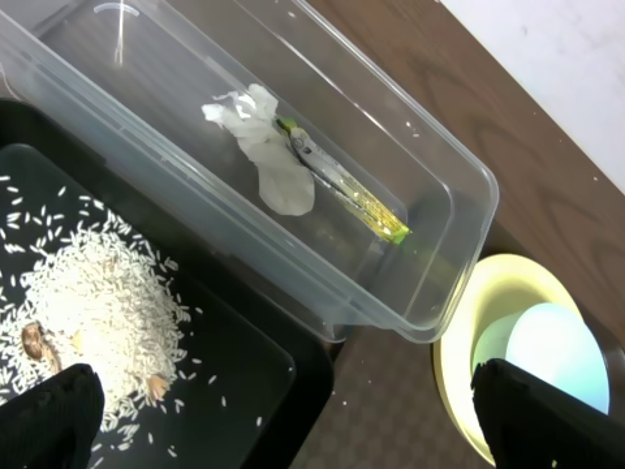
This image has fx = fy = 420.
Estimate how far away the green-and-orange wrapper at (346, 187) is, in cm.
32.2
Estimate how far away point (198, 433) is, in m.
0.27
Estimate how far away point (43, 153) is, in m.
0.27
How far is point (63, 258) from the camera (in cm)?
26.2
